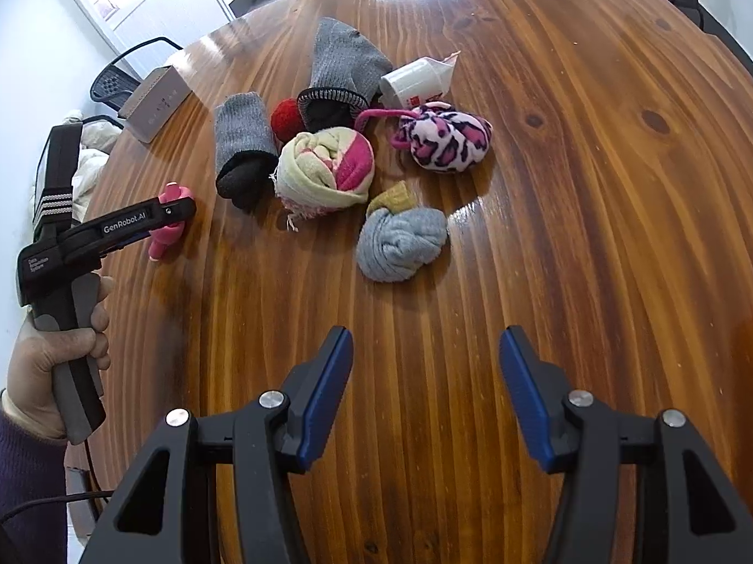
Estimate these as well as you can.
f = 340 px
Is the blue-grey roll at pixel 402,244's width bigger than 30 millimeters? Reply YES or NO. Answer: YES
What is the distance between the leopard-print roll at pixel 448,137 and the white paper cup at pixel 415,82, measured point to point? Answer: 72 millimeters
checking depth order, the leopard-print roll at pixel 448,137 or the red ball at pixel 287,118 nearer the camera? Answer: The leopard-print roll
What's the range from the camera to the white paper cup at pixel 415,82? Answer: 228 millimeters
